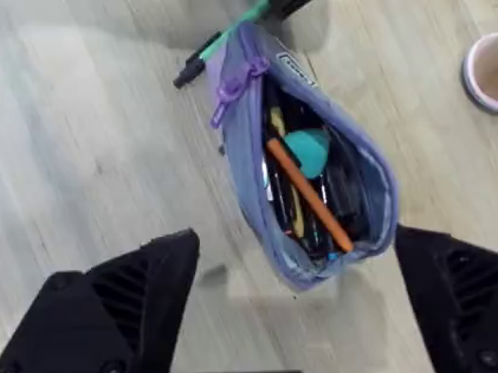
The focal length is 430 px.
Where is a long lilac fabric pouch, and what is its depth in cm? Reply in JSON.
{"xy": [254, 58], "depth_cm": 30.0}
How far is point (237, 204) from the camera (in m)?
0.385
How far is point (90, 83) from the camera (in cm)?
37.4
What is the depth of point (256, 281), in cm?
38.0
